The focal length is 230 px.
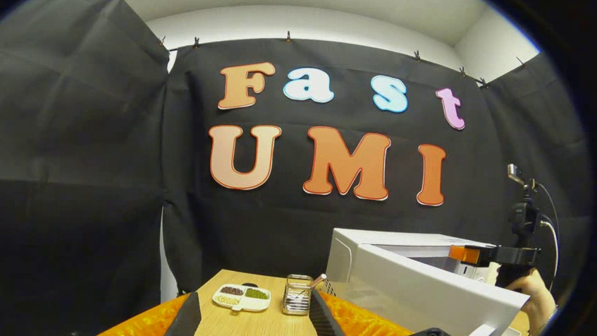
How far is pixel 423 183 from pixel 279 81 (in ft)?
2.796

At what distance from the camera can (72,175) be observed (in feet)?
1.284

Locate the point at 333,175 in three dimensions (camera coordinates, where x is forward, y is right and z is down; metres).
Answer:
(0.938, 0.146, 0.032)

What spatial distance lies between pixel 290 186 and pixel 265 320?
23.36 inches

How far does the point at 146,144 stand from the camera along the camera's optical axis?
790 millimetres

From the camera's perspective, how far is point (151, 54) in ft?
2.650

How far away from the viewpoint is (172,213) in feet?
2.923

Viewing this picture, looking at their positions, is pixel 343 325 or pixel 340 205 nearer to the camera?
pixel 343 325

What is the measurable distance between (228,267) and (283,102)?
0.895 meters

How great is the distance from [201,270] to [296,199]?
2.040ft

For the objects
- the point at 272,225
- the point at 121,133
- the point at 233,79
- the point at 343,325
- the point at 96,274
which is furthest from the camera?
the point at 233,79

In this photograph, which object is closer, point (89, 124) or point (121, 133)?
point (89, 124)

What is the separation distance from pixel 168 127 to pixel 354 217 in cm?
96.5

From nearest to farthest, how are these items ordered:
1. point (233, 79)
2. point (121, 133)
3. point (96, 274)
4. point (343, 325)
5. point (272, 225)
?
point (343, 325), point (96, 274), point (121, 133), point (272, 225), point (233, 79)

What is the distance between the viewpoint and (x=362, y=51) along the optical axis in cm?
108.8

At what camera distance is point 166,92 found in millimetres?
955

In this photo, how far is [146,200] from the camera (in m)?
0.761

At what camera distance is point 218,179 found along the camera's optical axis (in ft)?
3.041

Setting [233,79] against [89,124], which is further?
[233,79]

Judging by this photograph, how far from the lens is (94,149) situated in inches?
19.19

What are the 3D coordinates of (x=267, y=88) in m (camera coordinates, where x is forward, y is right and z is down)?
(1.018, -0.130, -0.435)

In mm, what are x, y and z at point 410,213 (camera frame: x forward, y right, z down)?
(908, 512, 206)

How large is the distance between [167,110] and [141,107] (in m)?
0.190
